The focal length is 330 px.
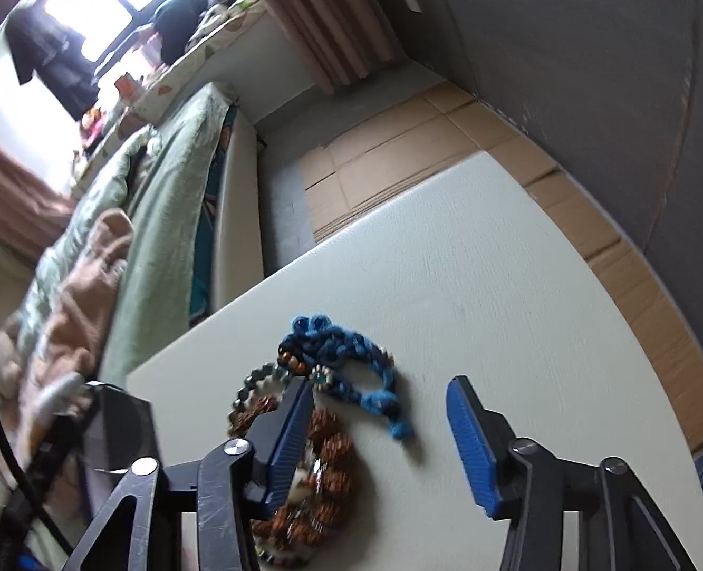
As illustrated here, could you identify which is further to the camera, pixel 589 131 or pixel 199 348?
pixel 589 131

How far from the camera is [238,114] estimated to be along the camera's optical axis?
1232 mm

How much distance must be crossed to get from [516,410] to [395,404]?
5.7 centimetres

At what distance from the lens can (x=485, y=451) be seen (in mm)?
70

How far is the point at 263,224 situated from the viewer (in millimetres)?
1108

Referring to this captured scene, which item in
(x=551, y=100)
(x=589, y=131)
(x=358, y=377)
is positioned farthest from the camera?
(x=551, y=100)

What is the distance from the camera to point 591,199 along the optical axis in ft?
1.856

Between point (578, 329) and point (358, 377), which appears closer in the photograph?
point (578, 329)

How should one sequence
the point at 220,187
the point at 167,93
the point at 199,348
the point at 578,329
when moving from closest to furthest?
the point at 578,329 → the point at 199,348 → the point at 220,187 → the point at 167,93

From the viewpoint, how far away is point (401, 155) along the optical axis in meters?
0.938

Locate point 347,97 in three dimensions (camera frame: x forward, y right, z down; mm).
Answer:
(1313, -32, -859)

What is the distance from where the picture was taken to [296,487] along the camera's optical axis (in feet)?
0.455

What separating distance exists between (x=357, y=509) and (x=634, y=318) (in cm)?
58.7

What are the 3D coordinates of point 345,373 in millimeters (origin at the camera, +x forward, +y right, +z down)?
(176, -4, 49)

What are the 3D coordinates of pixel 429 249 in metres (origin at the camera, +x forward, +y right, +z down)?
(0.187, 0.046, -0.021)

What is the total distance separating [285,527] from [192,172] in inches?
31.09

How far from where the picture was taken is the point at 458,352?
0.151 metres

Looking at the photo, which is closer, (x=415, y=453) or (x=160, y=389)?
(x=415, y=453)

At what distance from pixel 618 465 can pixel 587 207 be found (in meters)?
0.715

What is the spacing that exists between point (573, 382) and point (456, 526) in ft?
0.276

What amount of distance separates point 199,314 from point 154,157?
574mm

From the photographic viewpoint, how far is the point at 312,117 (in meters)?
1.367

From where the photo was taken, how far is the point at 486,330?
0.148m
